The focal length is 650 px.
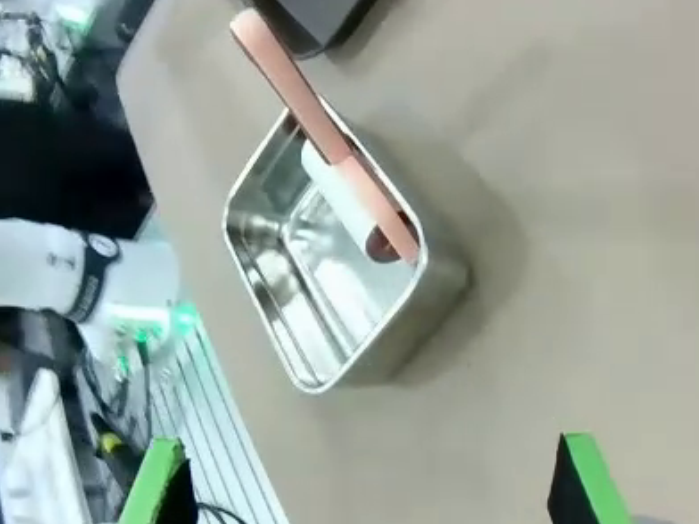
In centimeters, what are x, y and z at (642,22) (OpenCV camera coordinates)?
(16.1, -13.6, 31.8)

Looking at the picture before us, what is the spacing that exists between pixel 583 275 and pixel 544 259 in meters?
0.026

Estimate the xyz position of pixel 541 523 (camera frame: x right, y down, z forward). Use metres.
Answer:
(0.099, 0.136, 0.307)

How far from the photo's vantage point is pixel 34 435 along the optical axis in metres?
1.148

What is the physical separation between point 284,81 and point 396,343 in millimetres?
156

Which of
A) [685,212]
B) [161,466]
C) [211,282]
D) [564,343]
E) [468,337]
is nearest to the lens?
[161,466]

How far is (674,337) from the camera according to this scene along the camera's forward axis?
279mm

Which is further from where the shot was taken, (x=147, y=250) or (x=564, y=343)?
(x=147, y=250)

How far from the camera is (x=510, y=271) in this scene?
0.354 m

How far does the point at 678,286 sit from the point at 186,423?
0.705 metres

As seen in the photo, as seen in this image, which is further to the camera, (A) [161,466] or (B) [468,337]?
(B) [468,337]

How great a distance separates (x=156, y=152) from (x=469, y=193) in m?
0.451

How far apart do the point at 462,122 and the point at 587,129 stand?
0.089 m

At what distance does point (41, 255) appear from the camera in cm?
76.2

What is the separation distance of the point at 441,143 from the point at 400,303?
0.428 ft

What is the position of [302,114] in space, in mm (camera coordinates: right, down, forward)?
(-25, -78, 335)

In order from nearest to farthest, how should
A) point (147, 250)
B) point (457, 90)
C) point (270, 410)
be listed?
point (457, 90), point (270, 410), point (147, 250)

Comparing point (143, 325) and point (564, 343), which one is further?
point (143, 325)

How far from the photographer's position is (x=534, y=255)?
345mm

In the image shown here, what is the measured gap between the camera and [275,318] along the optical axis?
0.423 meters

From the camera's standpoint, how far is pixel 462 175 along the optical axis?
391mm

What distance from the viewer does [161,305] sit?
34.29 inches

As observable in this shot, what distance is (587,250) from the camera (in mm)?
322
